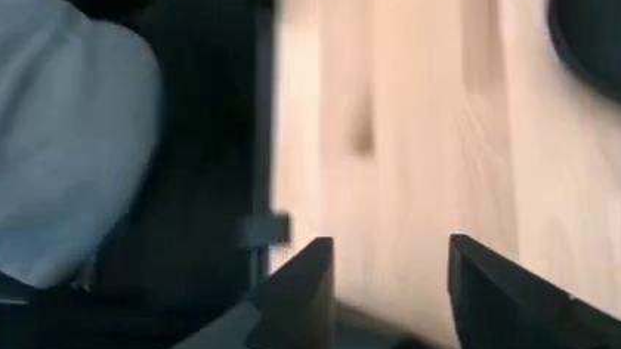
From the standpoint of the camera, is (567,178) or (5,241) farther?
(5,241)

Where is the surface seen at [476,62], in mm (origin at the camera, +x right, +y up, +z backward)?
(107, 71, -296)

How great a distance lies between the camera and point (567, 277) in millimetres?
245

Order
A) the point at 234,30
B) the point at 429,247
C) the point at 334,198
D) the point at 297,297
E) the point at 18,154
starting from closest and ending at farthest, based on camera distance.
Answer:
the point at 297,297, the point at 429,247, the point at 334,198, the point at 18,154, the point at 234,30

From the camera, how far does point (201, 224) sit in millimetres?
681

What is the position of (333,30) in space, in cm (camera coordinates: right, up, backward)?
(1.9, 11.3, -37.2)

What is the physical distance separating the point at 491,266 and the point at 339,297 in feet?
0.847

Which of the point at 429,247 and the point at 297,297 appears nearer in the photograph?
the point at 297,297

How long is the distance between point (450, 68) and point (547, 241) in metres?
0.126

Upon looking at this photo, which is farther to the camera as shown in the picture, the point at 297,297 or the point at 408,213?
the point at 408,213

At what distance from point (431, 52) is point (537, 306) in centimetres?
27.6

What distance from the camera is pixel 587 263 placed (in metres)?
0.239

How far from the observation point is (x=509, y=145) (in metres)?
0.275

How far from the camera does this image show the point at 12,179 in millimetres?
583

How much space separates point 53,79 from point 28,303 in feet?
1.003

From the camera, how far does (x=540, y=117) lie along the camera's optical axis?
0.267 metres

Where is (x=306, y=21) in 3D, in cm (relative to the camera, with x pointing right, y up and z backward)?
(-0.2, 12.5, -39.1)

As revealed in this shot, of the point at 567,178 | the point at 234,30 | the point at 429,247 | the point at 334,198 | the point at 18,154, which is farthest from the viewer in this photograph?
the point at 234,30

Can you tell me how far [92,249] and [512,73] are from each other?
2.048 ft

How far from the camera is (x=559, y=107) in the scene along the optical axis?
26.1 cm

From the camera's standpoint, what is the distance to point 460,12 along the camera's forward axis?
1.014 feet

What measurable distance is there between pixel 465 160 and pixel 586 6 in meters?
0.107

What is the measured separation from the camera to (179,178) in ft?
2.307
